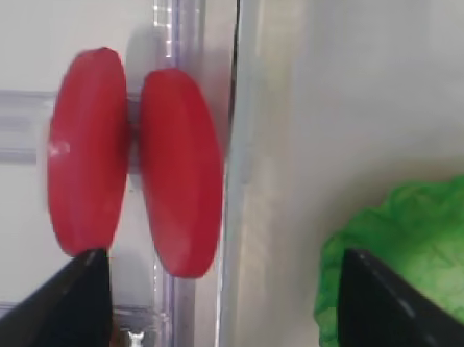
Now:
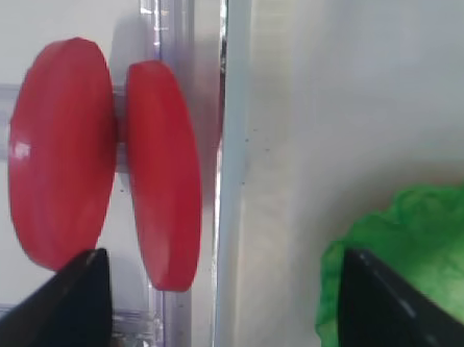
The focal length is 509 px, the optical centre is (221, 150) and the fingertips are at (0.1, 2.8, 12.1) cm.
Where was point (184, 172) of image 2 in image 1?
[209, 166]
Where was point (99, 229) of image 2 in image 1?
[115, 225]
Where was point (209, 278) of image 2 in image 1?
[216, 274]
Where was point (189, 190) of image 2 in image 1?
[211, 184]
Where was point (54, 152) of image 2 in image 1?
[87, 151]
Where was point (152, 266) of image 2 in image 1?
[169, 258]
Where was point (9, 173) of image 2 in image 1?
[48, 169]
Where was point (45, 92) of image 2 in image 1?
[80, 96]
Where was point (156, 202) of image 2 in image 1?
[178, 198]
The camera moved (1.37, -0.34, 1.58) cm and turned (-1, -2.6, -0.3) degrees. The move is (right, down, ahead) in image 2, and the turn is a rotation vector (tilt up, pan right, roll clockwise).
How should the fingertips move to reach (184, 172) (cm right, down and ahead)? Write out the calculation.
Same point in image 1: (209, 166)
Lens distortion: small
Corrected for the turn = (209, 166) rotated by (1, 2.6, 0.3) degrees = (232, 157)
Parallax in x = 232 - 184 = 48 px
Pixels from centre = 232 - 221 = 11 px
Depth = (focal length · move right - pixels from centre · move ahead) / parallax = (509 · 1.37 - 11 · 1.58) / 48 = (697.33 - 17.38) / 48 = 679.95 / 48 = 14.2 cm
Right of the camera = (x - centre x) · depth / focal length = (184 - 221) · 14.2 / 509 = -1.0 cm
Down from the camera = (y - centre y) · depth / focal length = (172 - 150) · 14.2 / 509 = 0.6 cm
From the fingertips = (right, down, depth) - fingertips = (-1.0, 0.6, 14.2) - (0.1, 2.8, 12.1) = (-1.1, -2.2, 2.1) cm
Is that point where the fingertips would close? no
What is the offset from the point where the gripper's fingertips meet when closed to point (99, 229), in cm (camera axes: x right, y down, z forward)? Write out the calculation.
Same point in image 1: (115, 225)
Lens distortion: small
Corrected for the turn = (115, 225) rotated by (1, 2.6, 0.3) degrees = (139, 215)
Parallax in x = 139 - 99 = 40 px
Pixels from centre = 139 - 221 = -82 px
Depth = (focal length · move right - pixels from centre · move ahead) / parallax = (509 · 1.37 - (-82) · 1.58) / 40 = (697.33 - (-129.56)) / 40 = 826.89 / 40 = 20.7 cm
Right of the camera = (x - centre x) · depth / focal length = (99 - 221) · 20.7 / 509 = -5.0 cm
Down from the camera = (y - centre y) · depth / focal length = (229 - 150) · 20.7 / 509 = 3.2 cm
From the fingertips = (right, down, depth) - fingertips = (-5.0, 3.2, 20.7) - (0.1, 2.8, 12.1) = (-5.1, 0.4, 8.6) cm
Is that point where the fingertips would close? no
